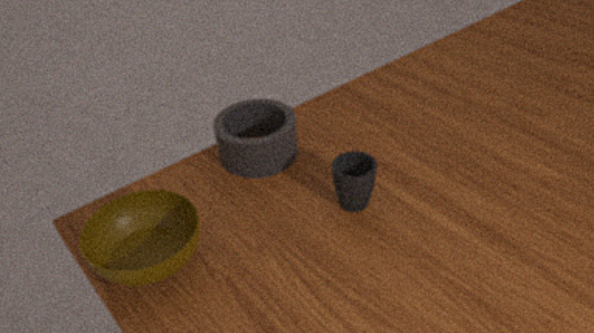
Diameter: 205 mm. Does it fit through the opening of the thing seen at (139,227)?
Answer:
No.
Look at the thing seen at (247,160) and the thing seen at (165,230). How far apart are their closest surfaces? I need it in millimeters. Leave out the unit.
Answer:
93
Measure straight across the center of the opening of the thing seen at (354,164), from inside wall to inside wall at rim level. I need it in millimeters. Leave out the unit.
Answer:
40
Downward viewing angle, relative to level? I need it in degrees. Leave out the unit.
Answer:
37
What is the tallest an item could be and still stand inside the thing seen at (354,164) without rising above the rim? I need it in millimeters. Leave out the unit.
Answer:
46
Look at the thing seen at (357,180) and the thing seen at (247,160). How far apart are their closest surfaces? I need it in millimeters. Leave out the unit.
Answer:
76
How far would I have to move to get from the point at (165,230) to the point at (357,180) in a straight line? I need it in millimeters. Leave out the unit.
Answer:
205
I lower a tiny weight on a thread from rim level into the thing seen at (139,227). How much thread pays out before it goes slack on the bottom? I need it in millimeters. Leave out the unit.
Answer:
37
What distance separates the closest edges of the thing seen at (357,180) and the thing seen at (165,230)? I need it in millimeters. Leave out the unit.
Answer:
141
